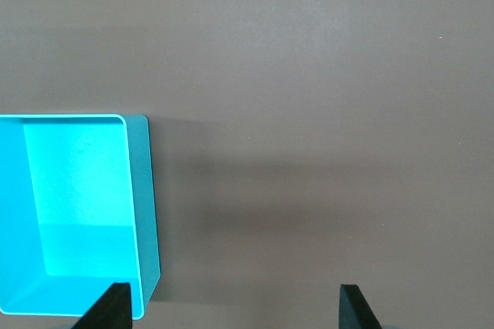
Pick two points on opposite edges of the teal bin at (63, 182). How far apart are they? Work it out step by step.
Real span ≈ 33.2 cm
Edge pixels: (60, 114), (65, 314)
Span in pixels = sqrt((65 - 60)^2 + (314 - 114)^2) = 200 px
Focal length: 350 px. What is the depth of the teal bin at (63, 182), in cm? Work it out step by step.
Depth = focal length * real span / span in pixels = 350 * 33.2 / 200 = 58.1 cm
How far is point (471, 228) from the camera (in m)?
0.582
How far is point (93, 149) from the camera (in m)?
0.605
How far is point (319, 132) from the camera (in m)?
0.568
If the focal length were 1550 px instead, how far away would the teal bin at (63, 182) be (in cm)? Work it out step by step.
Depth = focal length * real span / span in pixels = 1550 * 33.2 / 200 = 257.3 cm
